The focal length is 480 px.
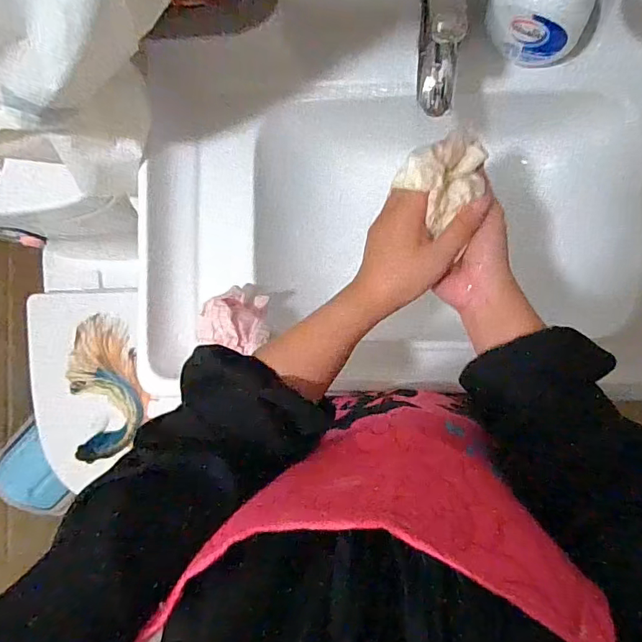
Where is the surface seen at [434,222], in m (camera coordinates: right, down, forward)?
(0.097, -0.082, 0.397)

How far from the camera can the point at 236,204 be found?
625 mm

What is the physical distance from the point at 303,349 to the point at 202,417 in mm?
89

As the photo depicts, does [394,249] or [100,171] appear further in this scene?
[100,171]

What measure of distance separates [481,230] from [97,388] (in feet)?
2.859

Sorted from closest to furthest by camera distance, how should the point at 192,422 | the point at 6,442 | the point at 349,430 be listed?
1. the point at 192,422
2. the point at 349,430
3. the point at 6,442

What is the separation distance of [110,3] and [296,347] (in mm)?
258

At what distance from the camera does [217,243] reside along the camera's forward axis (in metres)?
0.627

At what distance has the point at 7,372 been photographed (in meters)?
1.285

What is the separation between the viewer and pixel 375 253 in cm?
39.8

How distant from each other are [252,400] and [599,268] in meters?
0.470

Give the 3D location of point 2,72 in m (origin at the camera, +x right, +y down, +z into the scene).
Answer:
(-0.225, -0.178, 0.386)

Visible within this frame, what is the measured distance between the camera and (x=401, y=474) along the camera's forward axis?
0.256 m

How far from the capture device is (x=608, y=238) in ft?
1.825

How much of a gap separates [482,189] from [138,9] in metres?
0.283

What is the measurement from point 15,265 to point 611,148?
1.334 metres

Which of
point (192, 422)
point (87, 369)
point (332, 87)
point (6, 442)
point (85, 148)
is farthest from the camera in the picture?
point (6, 442)

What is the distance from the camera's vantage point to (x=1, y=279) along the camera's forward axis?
1.271m

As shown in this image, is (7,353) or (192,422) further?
(7,353)

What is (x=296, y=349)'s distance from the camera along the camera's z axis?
14.90 inches

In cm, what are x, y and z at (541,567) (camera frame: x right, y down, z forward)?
(10.6, 11.9, 21.3)

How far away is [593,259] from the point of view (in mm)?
574
